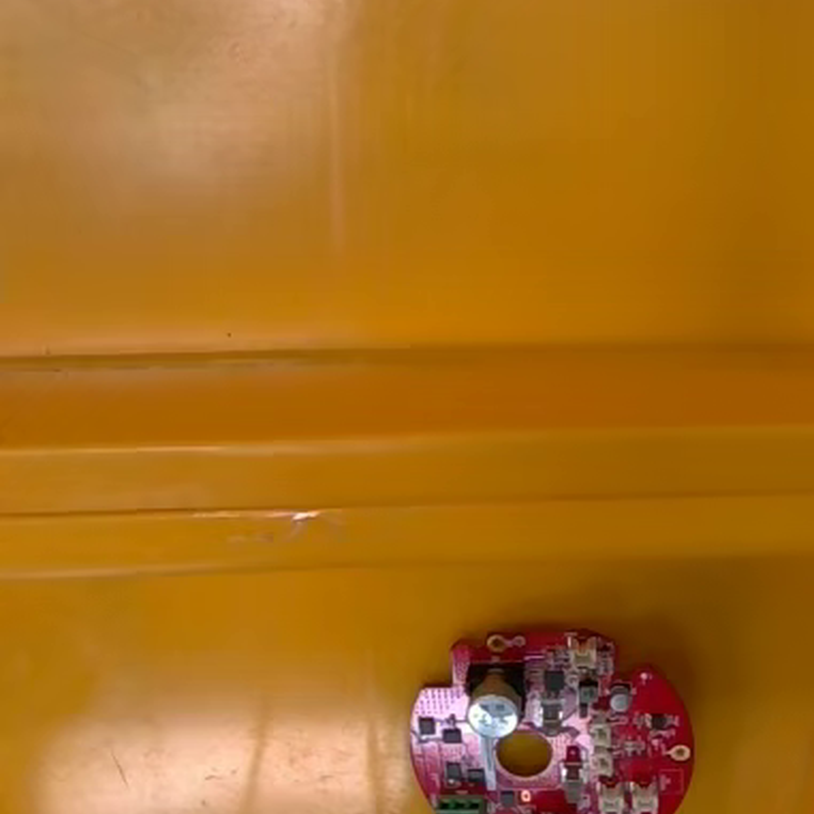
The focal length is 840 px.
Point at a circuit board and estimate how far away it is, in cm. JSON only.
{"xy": [511, 738], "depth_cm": 27.2}
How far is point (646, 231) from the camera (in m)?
0.22
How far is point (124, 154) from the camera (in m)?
0.21
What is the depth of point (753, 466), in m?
0.18
